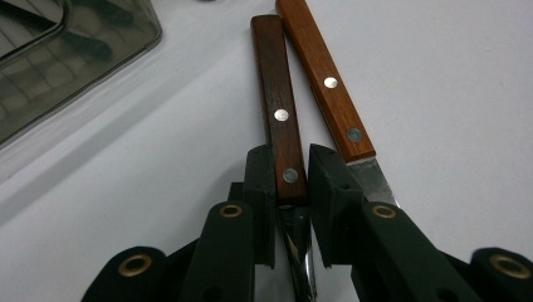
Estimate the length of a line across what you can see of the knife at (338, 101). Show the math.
Physical size ≈ 1.3 cm
Edge pixels: (320, 110), (349, 96)
Size in the image = sqrt((349 - 320)^2 + (110 - 96)^2) = 32 px
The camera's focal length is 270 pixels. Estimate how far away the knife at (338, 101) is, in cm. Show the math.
Depth = focal length * physical size / size in the image = 270 * 1.3 / 32 = 11.0 cm
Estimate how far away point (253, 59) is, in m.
0.138
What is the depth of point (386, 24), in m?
0.148
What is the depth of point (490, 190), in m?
0.110
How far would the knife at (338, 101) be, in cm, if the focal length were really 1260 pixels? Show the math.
Depth = focal length * physical size / size in the image = 1260 * 1.3 / 32 = 51.2 cm
